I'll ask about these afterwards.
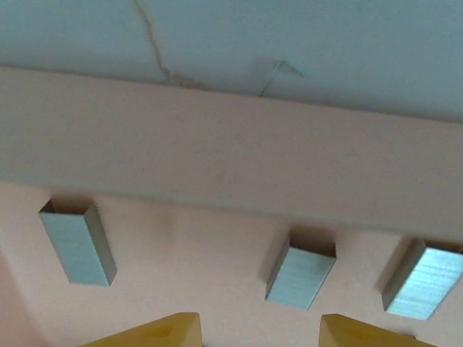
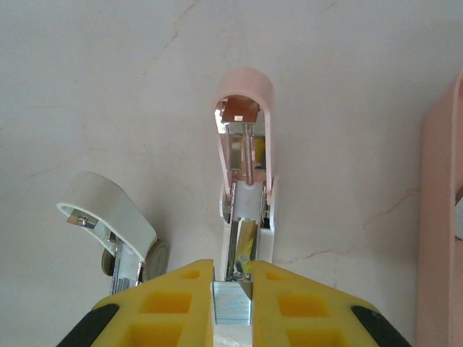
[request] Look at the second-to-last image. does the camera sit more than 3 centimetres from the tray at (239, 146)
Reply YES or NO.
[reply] YES
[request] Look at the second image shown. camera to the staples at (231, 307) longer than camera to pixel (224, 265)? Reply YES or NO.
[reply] NO
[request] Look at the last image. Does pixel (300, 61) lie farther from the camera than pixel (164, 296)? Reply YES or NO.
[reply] YES
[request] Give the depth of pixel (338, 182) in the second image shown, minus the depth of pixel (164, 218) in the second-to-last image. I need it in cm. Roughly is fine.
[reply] 5 centimetres
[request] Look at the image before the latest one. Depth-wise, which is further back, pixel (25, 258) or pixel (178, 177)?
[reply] pixel (25, 258)
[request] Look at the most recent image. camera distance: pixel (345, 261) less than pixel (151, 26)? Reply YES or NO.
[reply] YES
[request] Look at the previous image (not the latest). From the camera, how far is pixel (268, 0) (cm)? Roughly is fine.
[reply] 7 centimetres
